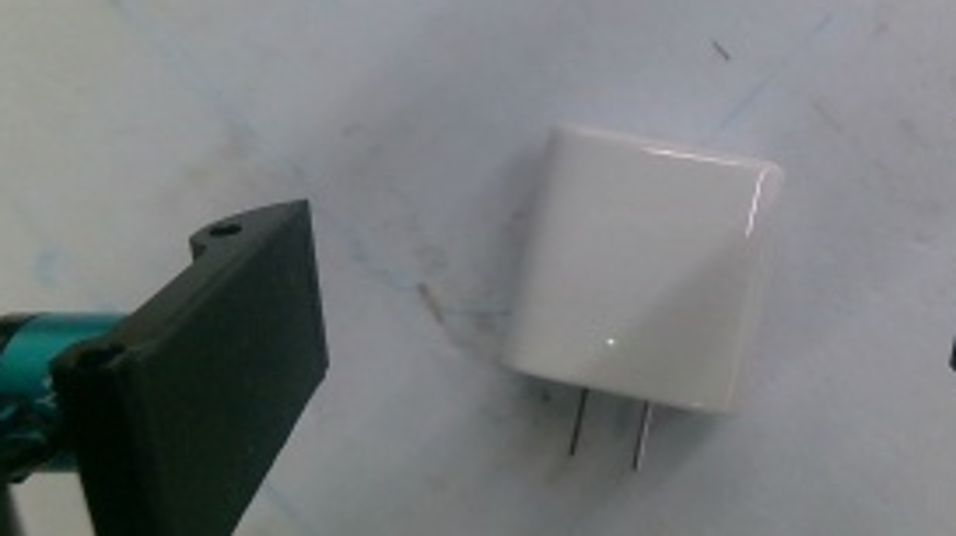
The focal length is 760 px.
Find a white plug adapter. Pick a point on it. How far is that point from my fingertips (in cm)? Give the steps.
Where the fingertips would meet: pixel (635, 281), depth ≈ 11.4 cm
White plug adapter: pixel (642, 271), depth ≈ 14.4 cm
Ahead = object depth - fingertip depth = 14.4 - 11.4 = 3.0 cm
Right of the fingertips ≈ 0.4 cm
Down from the fingertips ≈ 0.0 cm
Straight-line distance = √(ahead² + right² + down²) = √(3.0² + 0.4² + 0.0²) = 3.0 cm
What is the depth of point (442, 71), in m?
0.176
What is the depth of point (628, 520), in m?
0.165
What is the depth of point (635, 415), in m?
0.166
